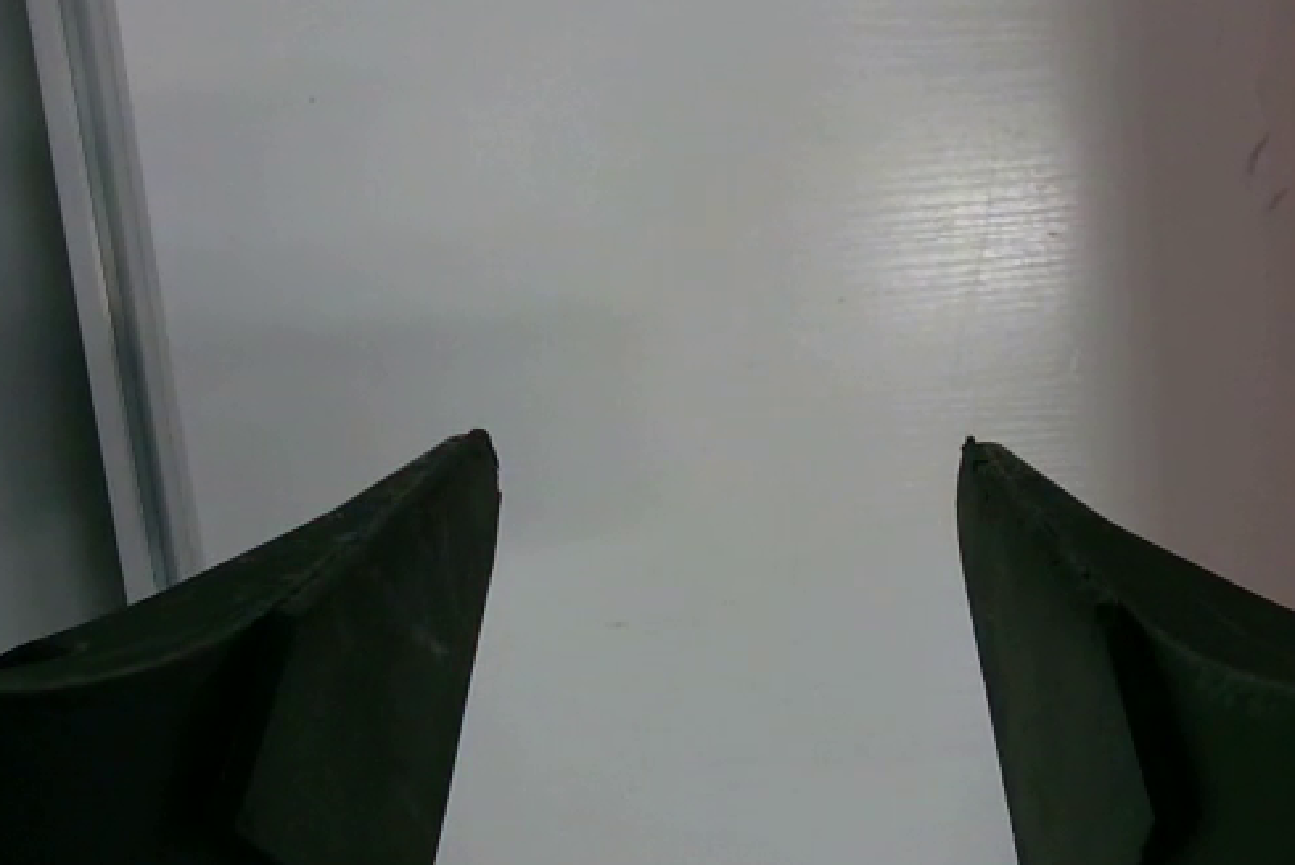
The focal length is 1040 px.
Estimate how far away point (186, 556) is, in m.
0.322
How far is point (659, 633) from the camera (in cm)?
33.7
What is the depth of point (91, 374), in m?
0.315
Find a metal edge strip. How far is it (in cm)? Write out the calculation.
Pixel: (83, 149)
Opposite edges: (50, 151), (133, 137)
Size in pixels = √((133 − 50)² + (151 − 137)²) = 84 px
Real size ≈ 2.6 cm
Depth = focal length × real size ÷ size in pixels = 1040 × 2.6 ÷ 84 = 32.2 cm
